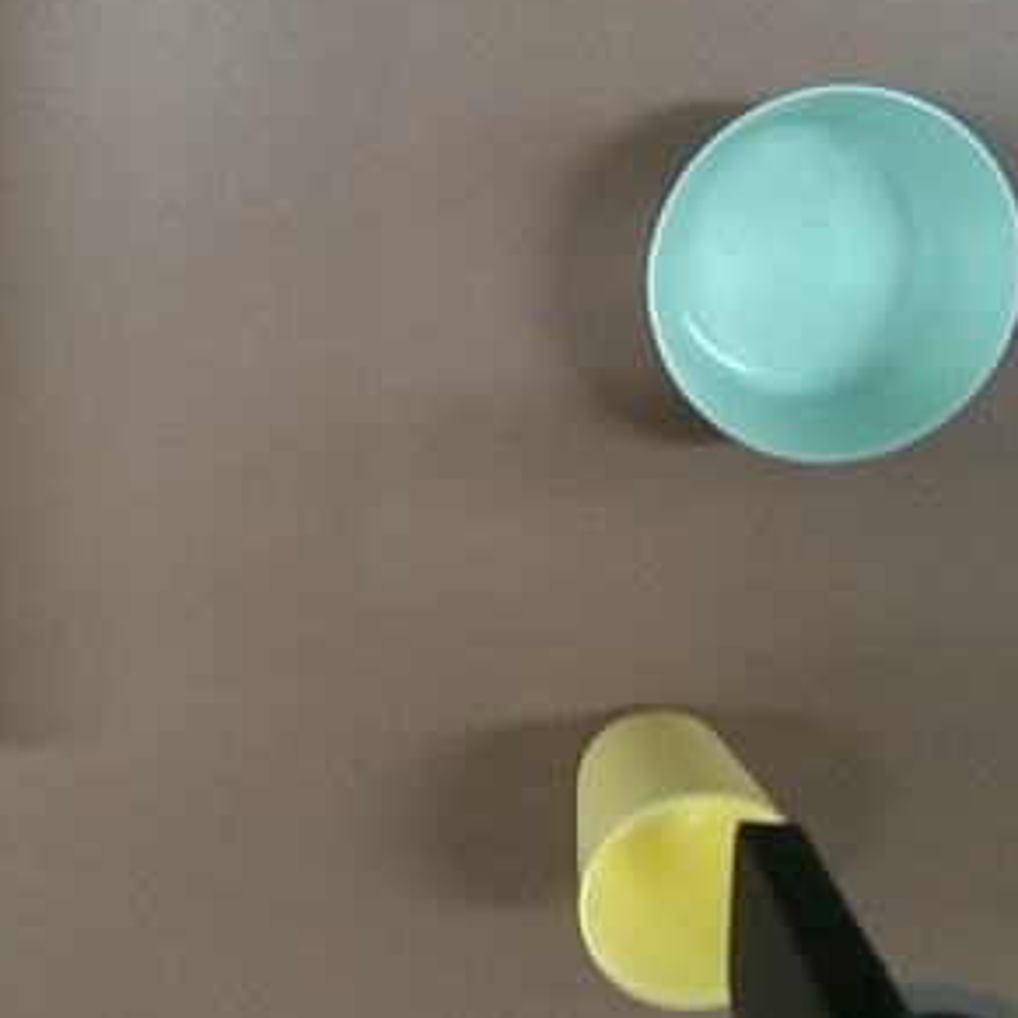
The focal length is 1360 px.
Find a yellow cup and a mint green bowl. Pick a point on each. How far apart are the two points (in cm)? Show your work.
Yellow cup: at (669, 795), depth ≈ 42.8 cm
Mint green bowl: at (841, 243), depth ≈ 46.7 cm
Offset in the image plane ≈ 19.1 cm
Depth offset = 46.7 − 42.8 = 3.9 cm
Straight-line distance = √(offset in the image plane² + depth offset²) = √(19.1² + 3.9²) = 19.5 cm
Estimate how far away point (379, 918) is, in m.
0.52
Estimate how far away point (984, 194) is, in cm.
42.8
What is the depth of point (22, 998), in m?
0.53
